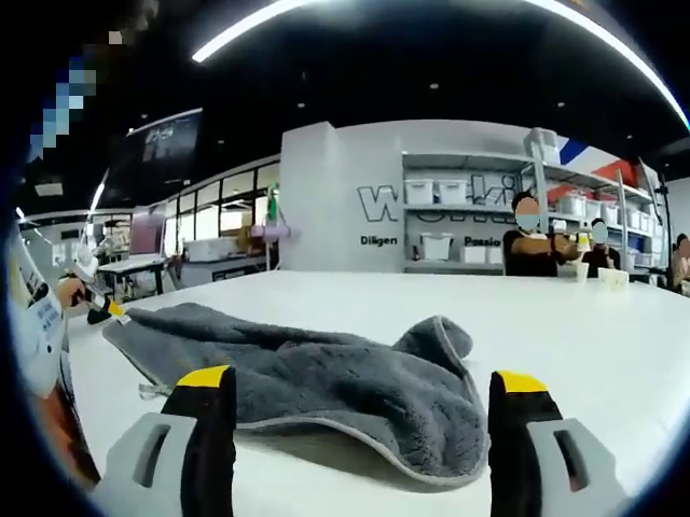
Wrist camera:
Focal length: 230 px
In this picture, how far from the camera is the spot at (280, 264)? The spot at (280, 264) has a depth from the camera of 3.044 m.
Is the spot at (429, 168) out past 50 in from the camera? Yes
